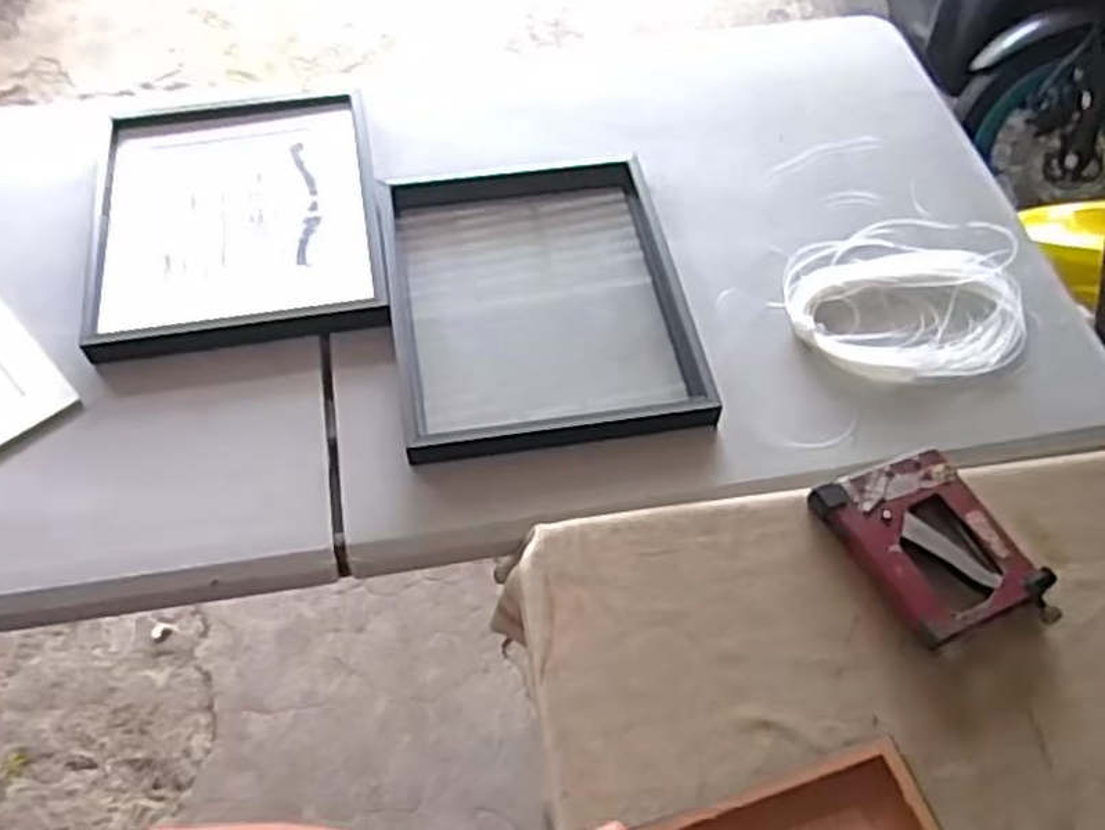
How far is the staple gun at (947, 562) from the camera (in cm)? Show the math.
Edges: (808, 494), (1057, 615)
Physical size ≈ 23.3 cm
Size in the image = sqrt((1057 - 808)^2 + (615 - 494)^2) = 277 px
Focal length ≈ 910 px
Depth = focal length * physical size / size in the image = 910 * 23.3 / 277 = 76.5 cm
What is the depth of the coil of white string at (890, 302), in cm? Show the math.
Edges: (783, 303), (1024, 303)
Physical size ≈ 25.3 cm
Size in the image = 1024 - 783 = 241 px
Depth = focal length * physical size / size in the image = 910 * 25.3 / 241 = 95.5 cm
